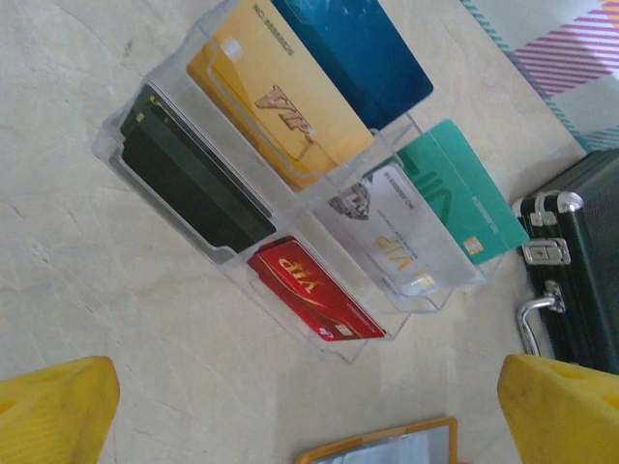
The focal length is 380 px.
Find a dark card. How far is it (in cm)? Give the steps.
Pixel: (194, 185)
Edge pixels: (128, 114), (249, 247)
Size in pixels = sqrt((249 - 128)**2 + (247 - 114)**2) = 180 px
True size ~ 9.1 cm
Depth = focal length * true size / size in pixels = 380 * 9.1 / 180 = 19.2 cm
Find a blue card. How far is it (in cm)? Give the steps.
Pixel: (363, 53)
Edge pixels: (322, 69), (389, 19)
Size in pixels = sqrt((389 - 322)**2 + (69 - 19)**2) = 84 px
True size ~ 3.6 cm
Depth = focal length * true size / size in pixels = 380 * 3.6 / 84 = 16.3 cm
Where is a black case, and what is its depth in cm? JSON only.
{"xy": [585, 262], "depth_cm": 35.0}
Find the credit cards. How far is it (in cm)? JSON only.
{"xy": [291, 145], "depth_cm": 19.5}
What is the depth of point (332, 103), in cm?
17.8
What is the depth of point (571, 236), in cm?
34.8
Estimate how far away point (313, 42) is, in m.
0.174
